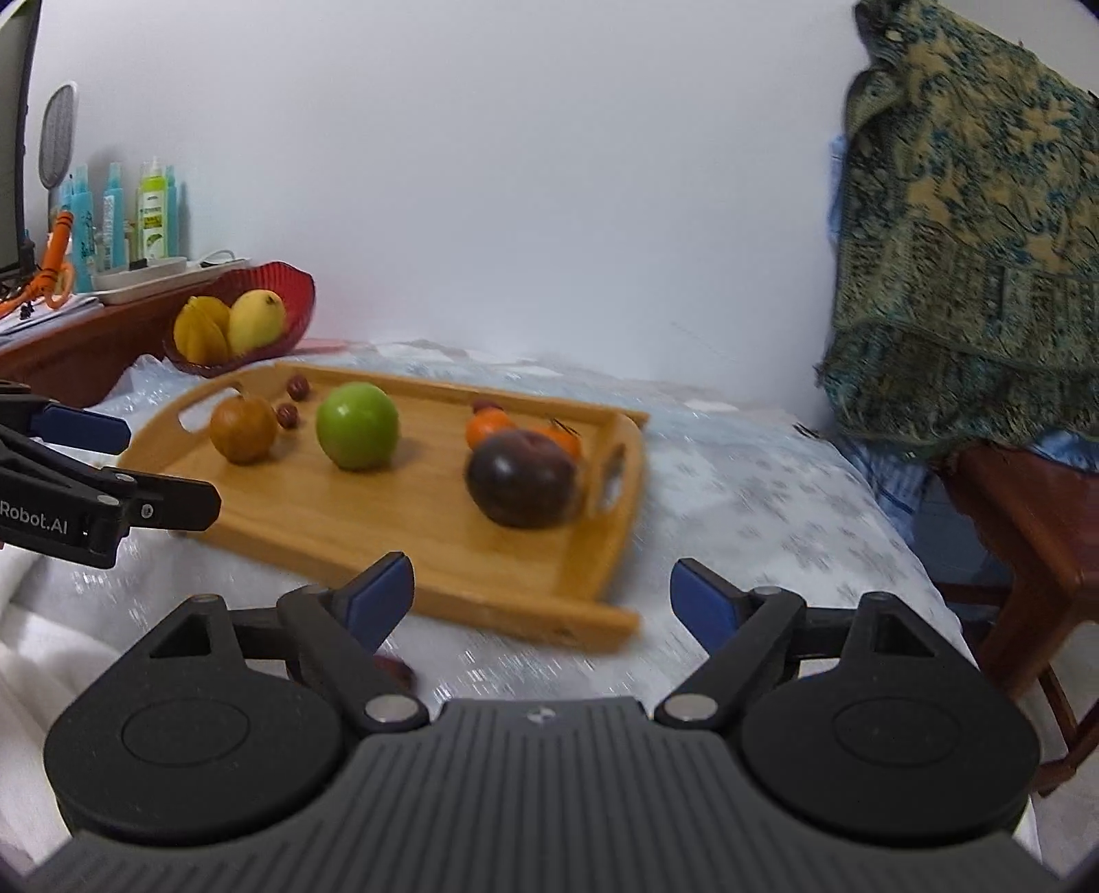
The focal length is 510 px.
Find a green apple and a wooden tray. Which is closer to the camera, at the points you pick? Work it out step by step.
Green apple: pixel (358, 426), depth ≈ 31.5 cm
Wooden tray: pixel (440, 550), depth ≈ 27.1 cm
Comparison: 27.1 < 31.5
Closer to the camera: wooden tray
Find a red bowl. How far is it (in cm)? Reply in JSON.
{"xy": [296, 289], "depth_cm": 61.4}
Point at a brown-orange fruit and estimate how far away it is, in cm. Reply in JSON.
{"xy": [242, 428], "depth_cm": 30.7}
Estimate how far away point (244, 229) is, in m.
0.74
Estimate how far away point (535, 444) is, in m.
0.29
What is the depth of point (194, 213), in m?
0.74
